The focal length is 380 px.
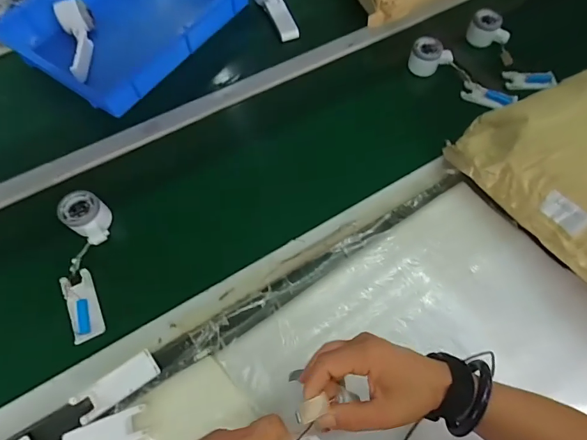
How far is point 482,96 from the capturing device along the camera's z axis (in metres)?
0.71

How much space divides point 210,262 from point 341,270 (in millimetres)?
375

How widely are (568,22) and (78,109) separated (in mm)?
1295

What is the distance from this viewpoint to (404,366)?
30.6 centimetres

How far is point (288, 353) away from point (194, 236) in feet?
1.38

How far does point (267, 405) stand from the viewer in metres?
0.51

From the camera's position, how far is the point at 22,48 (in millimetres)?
741

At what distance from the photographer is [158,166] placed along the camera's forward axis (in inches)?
33.53

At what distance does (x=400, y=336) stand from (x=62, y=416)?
0.46 meters

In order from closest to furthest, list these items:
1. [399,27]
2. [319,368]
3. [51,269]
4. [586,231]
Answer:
[319,368] < [586,231] < [51,269] < [399,27]

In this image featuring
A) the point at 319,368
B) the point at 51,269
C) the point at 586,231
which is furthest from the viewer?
the point at 51,269

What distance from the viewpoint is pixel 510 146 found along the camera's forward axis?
1.722 ft

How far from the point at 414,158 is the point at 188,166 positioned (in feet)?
1.62

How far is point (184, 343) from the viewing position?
54.7 centimetres

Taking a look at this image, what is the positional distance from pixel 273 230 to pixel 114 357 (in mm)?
397

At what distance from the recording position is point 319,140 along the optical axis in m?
0.80

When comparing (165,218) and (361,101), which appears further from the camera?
(165,218)

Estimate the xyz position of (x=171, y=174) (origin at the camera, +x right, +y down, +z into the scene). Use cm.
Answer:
(-26.7, -10.2, 85.8)

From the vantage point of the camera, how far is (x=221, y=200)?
866mm

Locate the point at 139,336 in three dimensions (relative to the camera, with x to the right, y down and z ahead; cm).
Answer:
(-21.8, 16.7, 55.9)

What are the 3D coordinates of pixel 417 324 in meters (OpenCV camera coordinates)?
(0.180, 0.152, 0.536)

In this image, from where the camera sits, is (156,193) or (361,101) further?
(156,193)

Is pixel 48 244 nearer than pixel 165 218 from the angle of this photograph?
Yes
